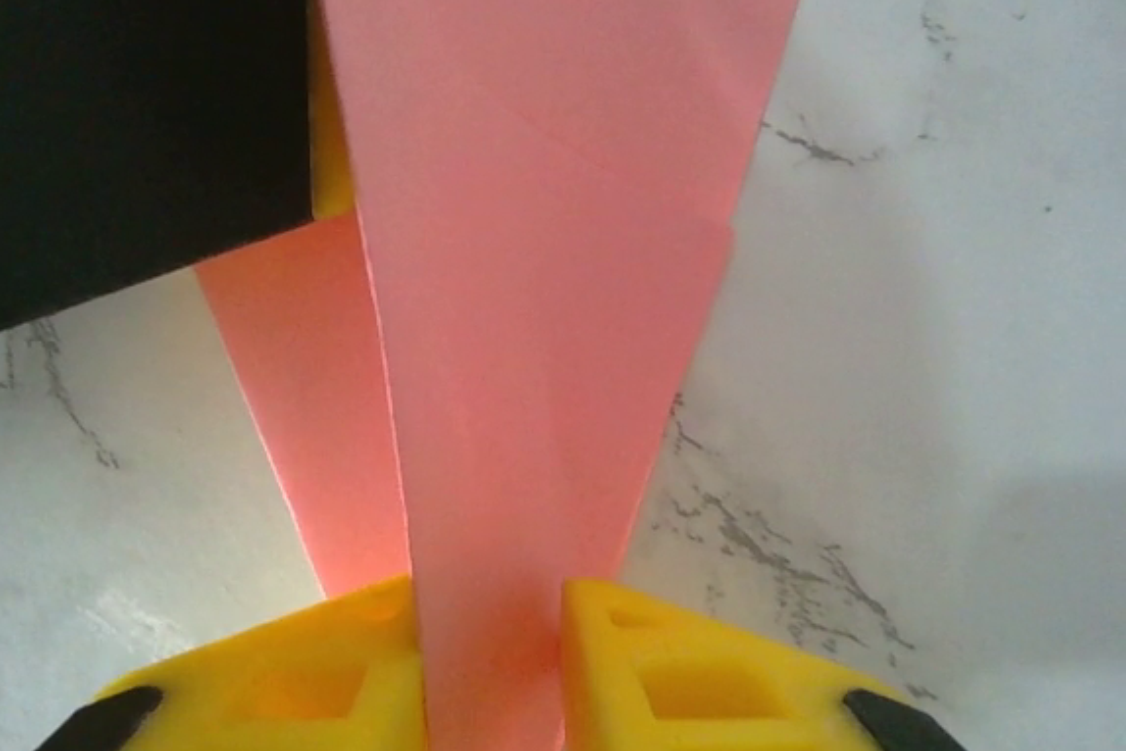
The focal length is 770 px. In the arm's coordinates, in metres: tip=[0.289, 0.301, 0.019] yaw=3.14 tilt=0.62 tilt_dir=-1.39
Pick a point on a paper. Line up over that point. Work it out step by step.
Paper: pixel (562, 14)
Where the gripper would land: (506, 614)
Gap right in the picture: about 0.008 m
Gap up in the picture: about 0.075 m
Picture right, in the arm's axes = (cos(yaw), sin(yaw)) = (cos(3.14), sin(3.14)) = (-1.000, 0.002)
Picture up, in the arm's axes = (-sin(yaw), cos(yaw)) = (-0.002, -1.000)
Move = gap right * picture right + gap up * picture up = 0.008 * (-1.000, 0.002) + 0.075 * (-0.002, -1.000) = (-0.008, -0.075) m
Goal = tip + move = (0.289, 0.301) + (-0.008, -0.075) = (0.281, 0.226) m
Distance to move = sqrt((-0.008)^2 + (-0.075)^2) = 0.075 m
Lined up already (within 0.02 m)? 0.075 >= 0.02, so no
